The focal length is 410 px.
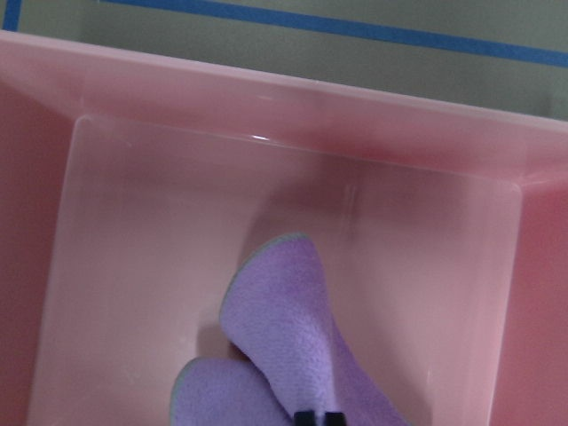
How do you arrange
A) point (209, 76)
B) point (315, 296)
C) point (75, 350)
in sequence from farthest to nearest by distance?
point (75, 350) > point (315, 296) > point (209, 76)

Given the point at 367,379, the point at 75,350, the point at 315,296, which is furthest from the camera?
the point at 75,350

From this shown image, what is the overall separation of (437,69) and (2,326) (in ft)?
1.007

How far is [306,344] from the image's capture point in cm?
18.9

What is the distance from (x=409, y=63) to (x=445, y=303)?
16.1 cm

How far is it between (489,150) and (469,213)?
6.4 centimetres

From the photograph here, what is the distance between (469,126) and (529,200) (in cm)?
11.7

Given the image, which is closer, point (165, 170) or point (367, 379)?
point (367, 379)

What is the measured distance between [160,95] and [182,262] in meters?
0.108

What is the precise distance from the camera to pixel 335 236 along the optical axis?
268mm

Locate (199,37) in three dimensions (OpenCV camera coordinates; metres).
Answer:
(-0.057, -0.116, 0.273)

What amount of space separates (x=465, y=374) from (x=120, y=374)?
0.734 feet

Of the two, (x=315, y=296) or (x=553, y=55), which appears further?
(x=553, y=55)

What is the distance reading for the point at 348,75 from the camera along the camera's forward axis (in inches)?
10.73

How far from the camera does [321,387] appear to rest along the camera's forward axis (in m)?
0.176

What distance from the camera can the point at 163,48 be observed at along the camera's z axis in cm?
27.2

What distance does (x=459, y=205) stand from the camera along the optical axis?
26.9 centimetres

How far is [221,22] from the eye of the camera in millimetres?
273

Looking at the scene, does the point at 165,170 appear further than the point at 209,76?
Yes

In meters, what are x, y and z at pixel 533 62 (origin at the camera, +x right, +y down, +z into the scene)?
(0.166, -0.100, 0.274)

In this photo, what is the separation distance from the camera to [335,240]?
0.268m

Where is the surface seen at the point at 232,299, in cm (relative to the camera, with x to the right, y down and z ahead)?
(-2.9, 5.0, 23.2)

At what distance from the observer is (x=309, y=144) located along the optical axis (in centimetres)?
26.1
